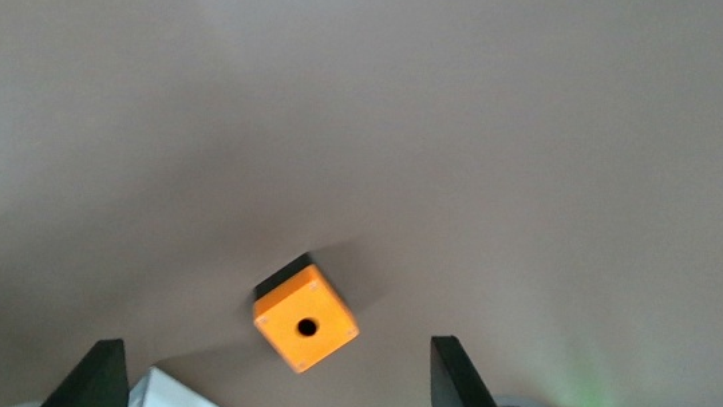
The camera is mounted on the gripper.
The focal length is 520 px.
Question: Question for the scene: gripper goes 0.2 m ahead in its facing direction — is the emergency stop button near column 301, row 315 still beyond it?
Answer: Yes.

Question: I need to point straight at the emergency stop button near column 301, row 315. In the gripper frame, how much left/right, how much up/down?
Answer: Right 0.004 m, down 0.128 m.

